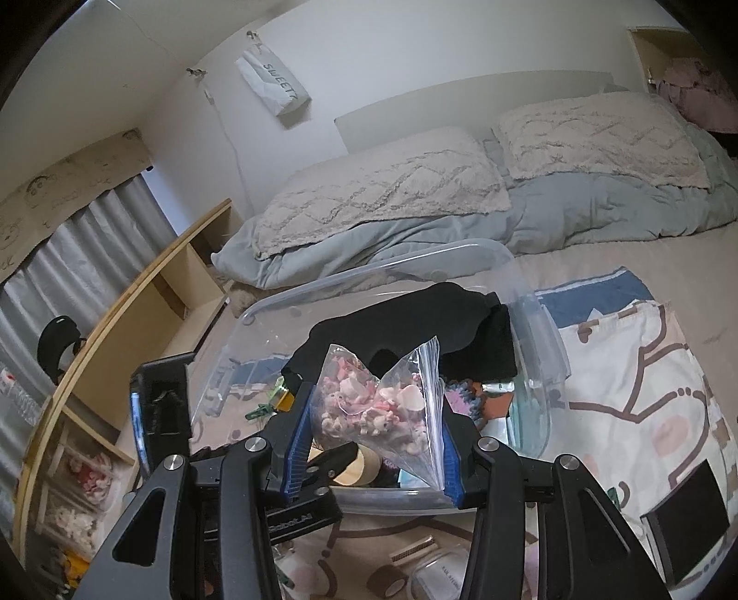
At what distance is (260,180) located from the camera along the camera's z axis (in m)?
1.009

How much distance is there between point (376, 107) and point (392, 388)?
101.7cm

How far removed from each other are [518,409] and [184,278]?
113.5 cm

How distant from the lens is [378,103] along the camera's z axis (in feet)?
2.568

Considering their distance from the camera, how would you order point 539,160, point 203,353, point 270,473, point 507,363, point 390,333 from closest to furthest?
point 270,473
point 507,363
point 390,333
point 539,160
point 203,353

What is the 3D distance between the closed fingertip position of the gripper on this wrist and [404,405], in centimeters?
2.4

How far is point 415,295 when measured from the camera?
0.316 metres

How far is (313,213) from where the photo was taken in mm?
692

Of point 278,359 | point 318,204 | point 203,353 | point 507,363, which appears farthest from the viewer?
point 203,353

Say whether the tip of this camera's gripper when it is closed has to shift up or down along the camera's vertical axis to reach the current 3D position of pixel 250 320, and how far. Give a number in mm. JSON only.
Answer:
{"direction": "up", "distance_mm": 33}

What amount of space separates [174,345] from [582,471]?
114.4 cm

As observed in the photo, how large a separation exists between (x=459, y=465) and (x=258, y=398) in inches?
20.83

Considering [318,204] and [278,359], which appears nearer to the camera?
[278,359]

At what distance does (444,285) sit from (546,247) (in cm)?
40.2

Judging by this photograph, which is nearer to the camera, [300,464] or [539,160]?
[300,464]

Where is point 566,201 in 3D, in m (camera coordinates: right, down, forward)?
(0.430, -0.256, 0.480)

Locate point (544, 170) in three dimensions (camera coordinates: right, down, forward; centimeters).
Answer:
(40.2, -34.3, 50.8)

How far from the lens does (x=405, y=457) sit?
10.0 centimetres

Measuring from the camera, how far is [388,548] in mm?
264

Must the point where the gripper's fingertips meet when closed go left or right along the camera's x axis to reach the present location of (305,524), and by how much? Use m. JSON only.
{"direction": "left", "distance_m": 0.036}

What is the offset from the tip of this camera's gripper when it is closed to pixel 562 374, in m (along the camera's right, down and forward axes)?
(0.131, 0.002, 0.032)

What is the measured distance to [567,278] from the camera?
1.519 ft

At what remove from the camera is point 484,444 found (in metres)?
0.075

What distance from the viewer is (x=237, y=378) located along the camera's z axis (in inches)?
14.33

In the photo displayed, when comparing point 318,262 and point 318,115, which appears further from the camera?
point 318,115

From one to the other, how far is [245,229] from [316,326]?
62.1cm

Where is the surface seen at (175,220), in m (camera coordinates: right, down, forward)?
(-0.946, -0.470, 1.082)
